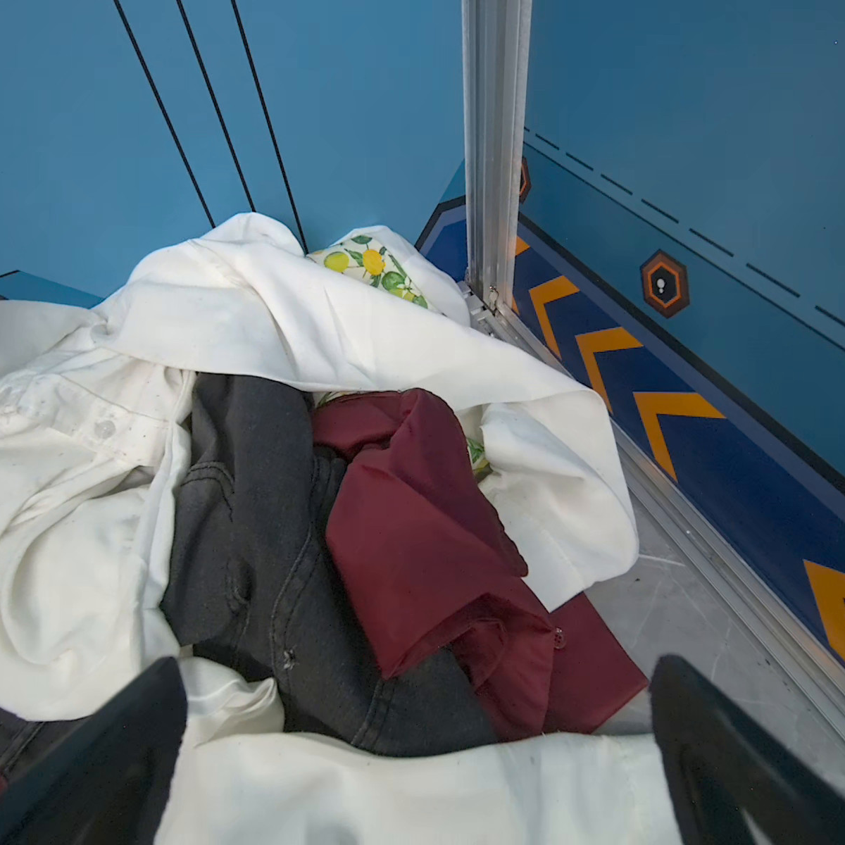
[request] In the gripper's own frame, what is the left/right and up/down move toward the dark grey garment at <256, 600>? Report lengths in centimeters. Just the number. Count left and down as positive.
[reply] 8.2, 11.0
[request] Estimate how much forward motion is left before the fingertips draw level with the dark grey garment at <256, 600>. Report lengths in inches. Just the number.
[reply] 4.8
